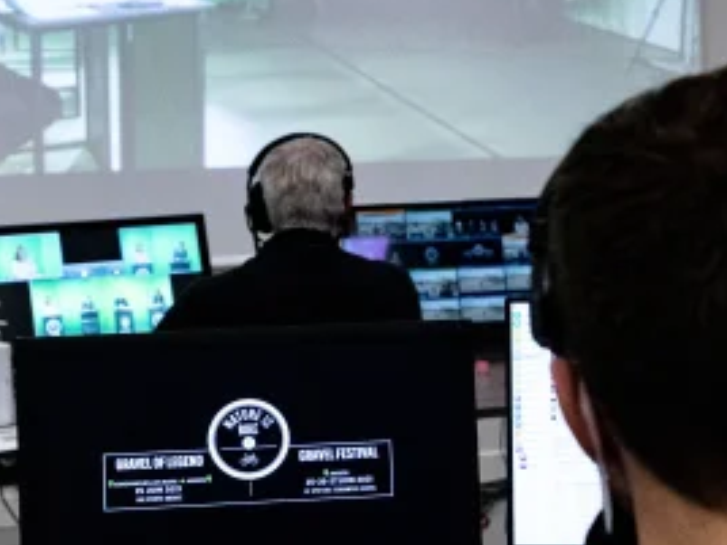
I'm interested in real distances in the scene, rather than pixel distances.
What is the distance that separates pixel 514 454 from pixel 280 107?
12.3ft

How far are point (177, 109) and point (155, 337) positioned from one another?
12.5 feet

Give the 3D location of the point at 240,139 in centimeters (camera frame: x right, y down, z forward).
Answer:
(-39, -42, 575)

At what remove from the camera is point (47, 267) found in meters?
4.12

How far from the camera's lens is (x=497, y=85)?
5.95 meters

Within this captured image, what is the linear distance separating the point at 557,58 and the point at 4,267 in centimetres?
249

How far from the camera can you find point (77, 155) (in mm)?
5626

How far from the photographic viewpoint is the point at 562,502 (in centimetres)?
211

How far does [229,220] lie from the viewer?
571 cm

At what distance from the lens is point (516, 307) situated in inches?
83.9

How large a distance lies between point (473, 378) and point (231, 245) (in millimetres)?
3770

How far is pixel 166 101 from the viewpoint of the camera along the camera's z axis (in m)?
5.69

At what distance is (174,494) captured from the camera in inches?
77.1

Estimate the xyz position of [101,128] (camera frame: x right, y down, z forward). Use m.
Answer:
(-0.81, -0.45, 5.64)

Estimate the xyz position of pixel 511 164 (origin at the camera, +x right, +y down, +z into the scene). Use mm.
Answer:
(495, -364, 5980)

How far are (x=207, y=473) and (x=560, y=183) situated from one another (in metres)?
1.13

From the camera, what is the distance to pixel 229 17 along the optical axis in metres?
5.68
